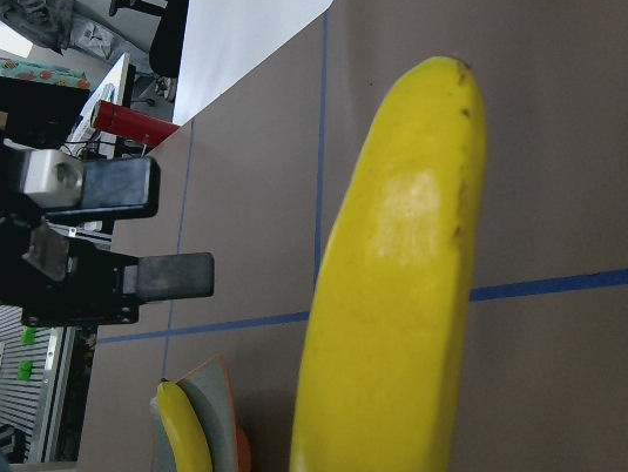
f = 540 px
distant one of point (170, 368), point (475, 262) = point (170, 368)
depth to point (512, 179) = 42.8 centimeters
point (264, 253) depth = 70.9 centimeters
